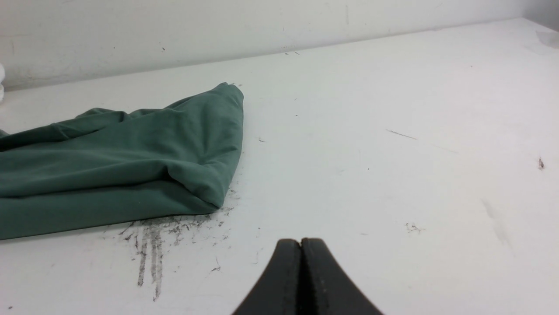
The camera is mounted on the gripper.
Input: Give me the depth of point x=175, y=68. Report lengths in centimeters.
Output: 74.0 cm.
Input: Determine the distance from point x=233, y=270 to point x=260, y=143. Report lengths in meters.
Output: 0.192 m.
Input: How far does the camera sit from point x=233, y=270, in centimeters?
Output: 31.1 cm.
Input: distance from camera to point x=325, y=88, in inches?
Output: 23.0 in.
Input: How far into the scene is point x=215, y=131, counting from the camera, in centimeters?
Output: 44.5 cm.
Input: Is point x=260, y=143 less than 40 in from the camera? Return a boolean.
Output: True
